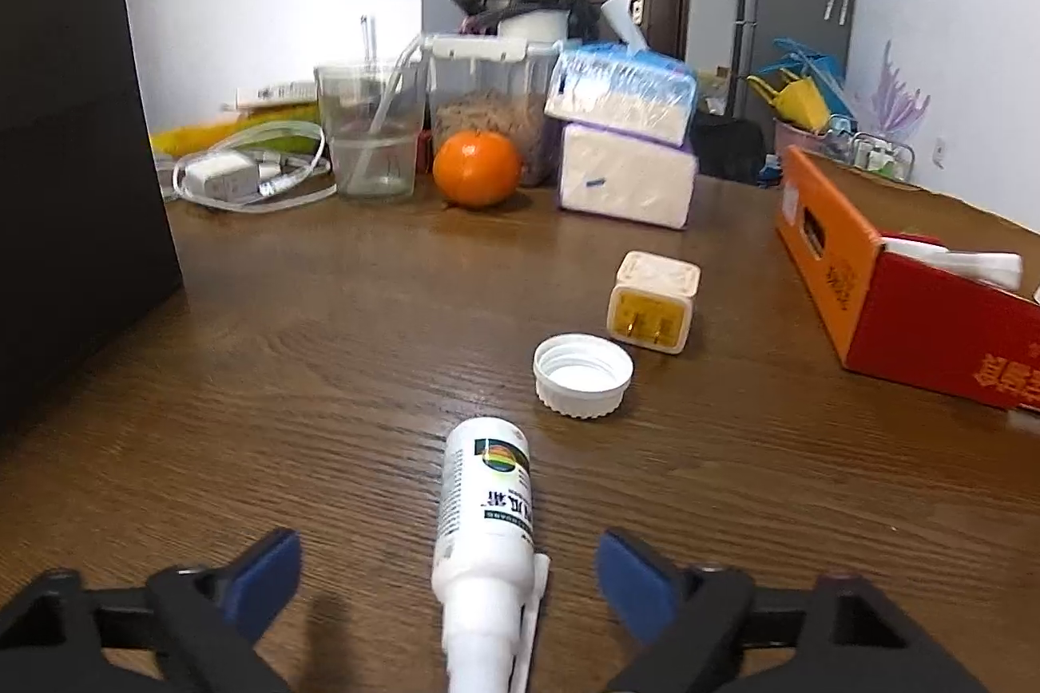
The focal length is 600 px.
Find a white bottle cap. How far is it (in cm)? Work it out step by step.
Pixel: (580, 371)
Edge pixels: (534, 363), (625, 388)
Apparent size = √((625 - 534)² + (388 - 363)²) = 94 px
Real size ≈ 3.9 cm
Depth = focal length × real size / apparent size = 600 × 3.9 / 94 = 24.9 cm
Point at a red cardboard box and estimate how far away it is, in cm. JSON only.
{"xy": [908, 321], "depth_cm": 23.4}
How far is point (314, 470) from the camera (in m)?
0.216
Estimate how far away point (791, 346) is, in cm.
28.6
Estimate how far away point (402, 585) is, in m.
0.175
